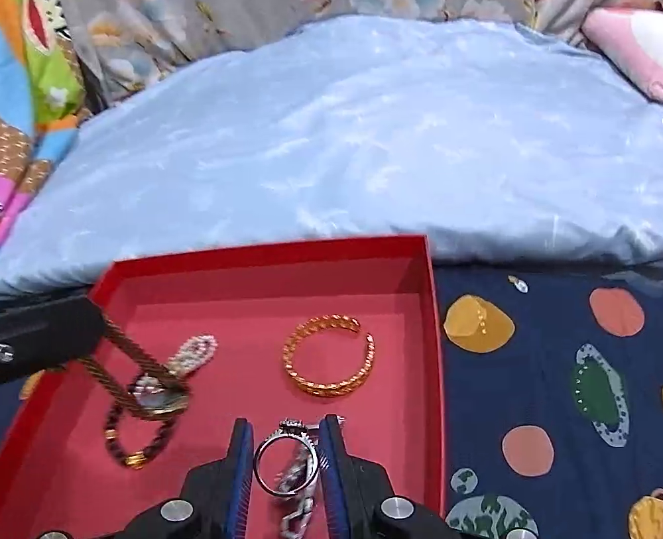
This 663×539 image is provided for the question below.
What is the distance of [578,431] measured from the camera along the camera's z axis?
18.4 centimetres

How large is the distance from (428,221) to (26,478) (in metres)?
0.326

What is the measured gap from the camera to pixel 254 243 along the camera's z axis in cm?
30.2

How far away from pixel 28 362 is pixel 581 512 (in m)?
0.236

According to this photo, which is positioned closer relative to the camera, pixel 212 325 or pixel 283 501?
pixel 283 501

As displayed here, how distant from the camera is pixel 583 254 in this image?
276 mm

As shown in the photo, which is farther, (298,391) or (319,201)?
(319,201)

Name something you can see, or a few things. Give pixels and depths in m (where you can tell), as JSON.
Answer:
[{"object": "red tray", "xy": [430, 349]}, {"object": "planet-print blanket", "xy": [615, 449], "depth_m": 0.170}, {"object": "silver chain", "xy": [300, 514]}]

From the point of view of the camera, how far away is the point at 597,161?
0.353m

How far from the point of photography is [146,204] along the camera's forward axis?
0.392 meters

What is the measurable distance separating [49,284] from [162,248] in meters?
0.150

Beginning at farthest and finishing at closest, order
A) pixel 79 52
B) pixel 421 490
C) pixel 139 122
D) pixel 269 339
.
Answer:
pixel 79 52
pixel 139 122
pixel 269 339
pixel 421 490

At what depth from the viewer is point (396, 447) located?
197mm

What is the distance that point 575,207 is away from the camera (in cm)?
29.0

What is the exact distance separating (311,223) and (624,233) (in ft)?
0.830

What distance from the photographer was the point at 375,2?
2.769 ft

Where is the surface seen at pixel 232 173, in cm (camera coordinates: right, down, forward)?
(-9.9, -10.1, 40.8)

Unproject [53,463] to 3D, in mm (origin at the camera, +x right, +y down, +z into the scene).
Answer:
(-183, 123, 202)
